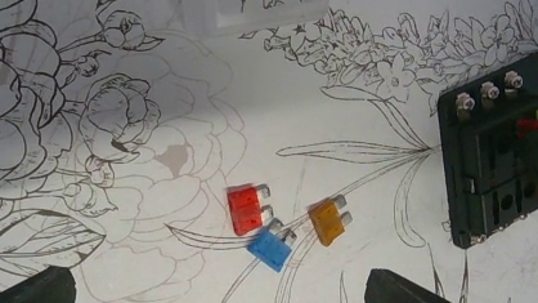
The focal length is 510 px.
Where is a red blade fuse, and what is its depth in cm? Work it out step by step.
Location: (247, 214)
Opposite edges: (247, 187), (254, 229)
Span in pixels = sqrt((254 - 247)**2 + (229 - 187)**2) = 43 px
Actual span ~ 1.9 cm
Depth = focal length * actual span / span in pixels = 510 * 1.9 / 43 = 22.5 cm
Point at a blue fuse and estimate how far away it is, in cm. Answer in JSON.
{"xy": [270, 248], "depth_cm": 22.4}
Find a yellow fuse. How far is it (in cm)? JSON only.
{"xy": [328, 218], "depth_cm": 23.1}
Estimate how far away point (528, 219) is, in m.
0.288
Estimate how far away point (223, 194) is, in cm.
21.1
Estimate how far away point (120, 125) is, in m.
0.187
